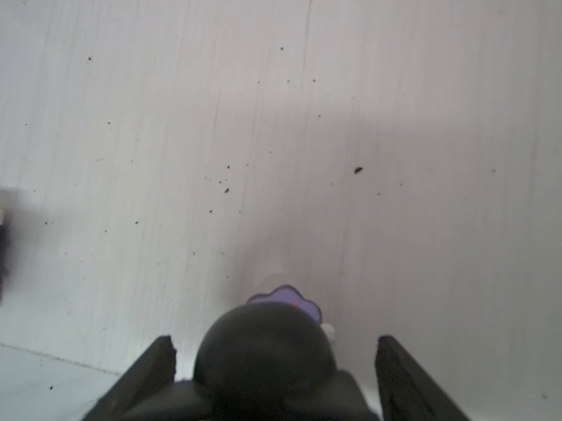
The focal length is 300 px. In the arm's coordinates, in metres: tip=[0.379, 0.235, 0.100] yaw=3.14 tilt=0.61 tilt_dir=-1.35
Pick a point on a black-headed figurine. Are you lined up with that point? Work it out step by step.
Black-headed figurine: at (263, 368)
Where the gripper would land if lowered vertically: (269, 351)
Offset right in the image ~ 0.003 m
Offset up in the image ~ 0.007 m (as if seen from straight overhead; perspective puts the point's pixel below the landing spot)
Image right, in the arm's axes = (cos(yaw), sin(yaw)) = (cos(3.14), sin(3.14)) = (-1.000, 0.002)
Image up, in the arm's axes = (-sin(yaw), cos(yaw)) = (-0.002, -1.000)
Move = offset right * image right + offset up * image up = 0.003 * (-1.000, 0.002) + 0.007 * (-0.002, -1.000) = (-0.003, -0.007) m
New position = tip + move = (0.379, 0.235) + (-0.003, -0.007) = (0.376, 0.228) m
Distance to move = sqrt((-0.003)**2 + (-0.007)**2) = 0.008 m
Lined up (within 0.02 m)? 0.008 < 0.02, so yes
